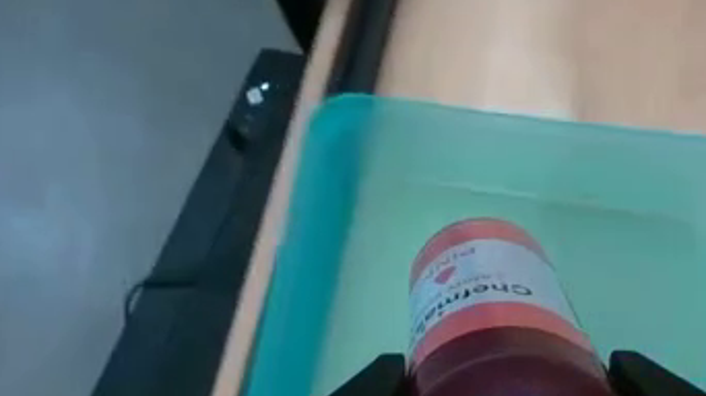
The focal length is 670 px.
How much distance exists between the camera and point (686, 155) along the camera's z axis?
256 millimetres

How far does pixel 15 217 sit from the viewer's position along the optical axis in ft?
4.43

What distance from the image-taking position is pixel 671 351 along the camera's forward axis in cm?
26.9

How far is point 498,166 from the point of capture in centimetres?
30.0

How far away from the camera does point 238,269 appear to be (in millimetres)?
695

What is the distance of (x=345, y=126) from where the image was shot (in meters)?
0.30

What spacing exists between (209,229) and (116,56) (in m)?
0.84

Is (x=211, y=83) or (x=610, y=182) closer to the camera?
(x=610, y=182)

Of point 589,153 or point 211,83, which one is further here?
point 211,83

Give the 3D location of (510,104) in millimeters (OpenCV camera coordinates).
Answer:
(78, -46, 324)

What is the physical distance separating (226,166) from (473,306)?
25.97 inches

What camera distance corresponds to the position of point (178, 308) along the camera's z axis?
69.3 cm

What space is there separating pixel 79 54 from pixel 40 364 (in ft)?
2.03

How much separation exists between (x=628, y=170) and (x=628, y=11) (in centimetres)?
10.0

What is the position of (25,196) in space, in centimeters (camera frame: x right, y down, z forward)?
(-61.1, 0.3, 136.2)

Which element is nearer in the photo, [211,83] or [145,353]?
[145,353]

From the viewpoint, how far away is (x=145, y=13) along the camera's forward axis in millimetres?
1462

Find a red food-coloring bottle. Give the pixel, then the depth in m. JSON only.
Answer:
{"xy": [500, 378], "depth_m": 0.083}
